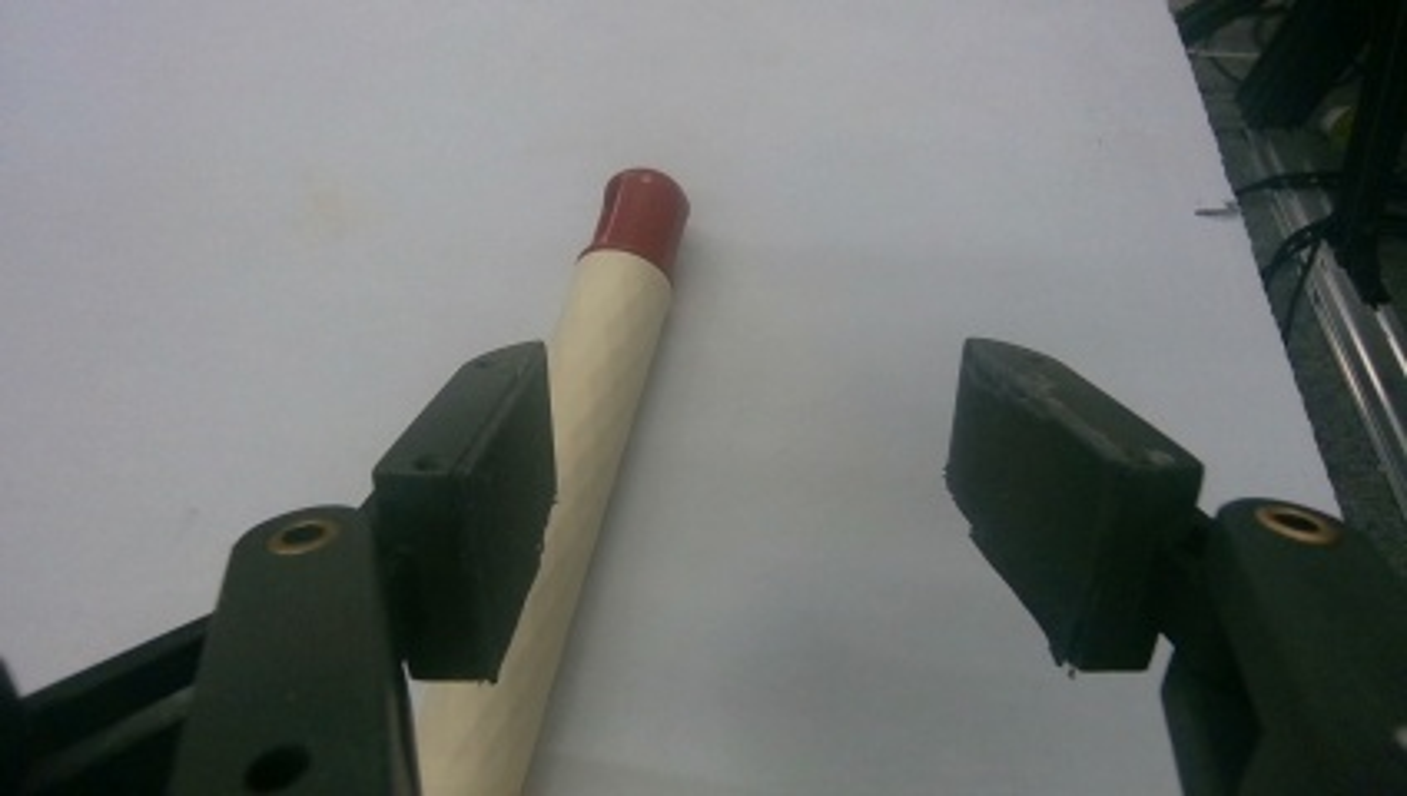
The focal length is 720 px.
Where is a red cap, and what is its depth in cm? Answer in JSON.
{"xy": [648, 203], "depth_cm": 17.5}
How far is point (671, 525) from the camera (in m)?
0.153
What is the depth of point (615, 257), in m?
0.167
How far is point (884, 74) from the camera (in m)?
0.223
